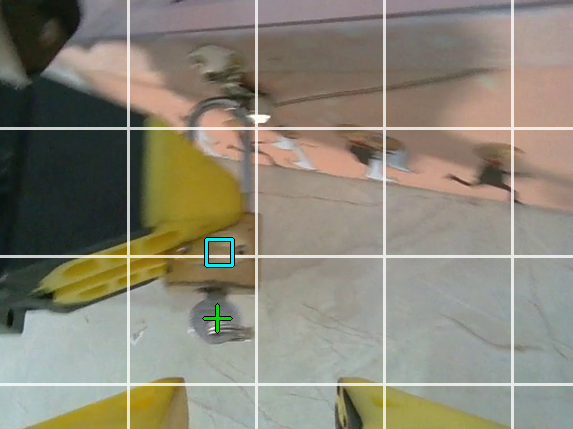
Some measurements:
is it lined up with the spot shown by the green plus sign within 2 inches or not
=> Yes.
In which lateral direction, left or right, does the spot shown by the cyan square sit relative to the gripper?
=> left
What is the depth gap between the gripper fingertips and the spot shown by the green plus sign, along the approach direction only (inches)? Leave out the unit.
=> 2.1
